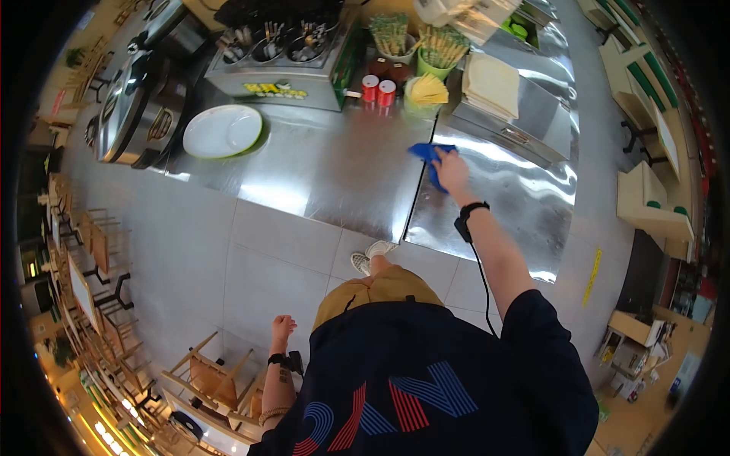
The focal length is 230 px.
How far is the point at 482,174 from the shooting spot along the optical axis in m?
0.665

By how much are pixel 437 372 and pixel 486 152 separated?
53.23 inches

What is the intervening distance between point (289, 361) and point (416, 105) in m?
0.814

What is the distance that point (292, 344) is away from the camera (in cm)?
165.1

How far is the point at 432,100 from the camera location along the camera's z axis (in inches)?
23.04

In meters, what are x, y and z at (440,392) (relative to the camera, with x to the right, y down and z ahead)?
(0.082, 0.190, 0.215)

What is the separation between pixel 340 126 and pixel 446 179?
0.359 metres

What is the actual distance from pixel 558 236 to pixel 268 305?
5.951 feet

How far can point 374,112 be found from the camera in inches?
27.09

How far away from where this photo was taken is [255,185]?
681mm

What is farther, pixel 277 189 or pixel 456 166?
pixel 277 189

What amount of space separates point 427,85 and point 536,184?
1.720 feet

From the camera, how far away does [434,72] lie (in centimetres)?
55.5

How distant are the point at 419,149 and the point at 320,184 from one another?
314mm

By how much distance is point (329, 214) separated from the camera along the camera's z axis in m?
0.677

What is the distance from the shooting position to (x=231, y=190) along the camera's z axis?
68.4 cm

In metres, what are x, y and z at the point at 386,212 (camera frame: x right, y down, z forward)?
(0.048, -0.050, 0.676)

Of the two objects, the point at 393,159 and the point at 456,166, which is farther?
the point at 393,159

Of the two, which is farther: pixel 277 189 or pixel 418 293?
pixel 277 189

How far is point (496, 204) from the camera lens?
67.6 cm

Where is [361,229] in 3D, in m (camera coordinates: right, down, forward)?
(-0.026, -0.001, 0.688)
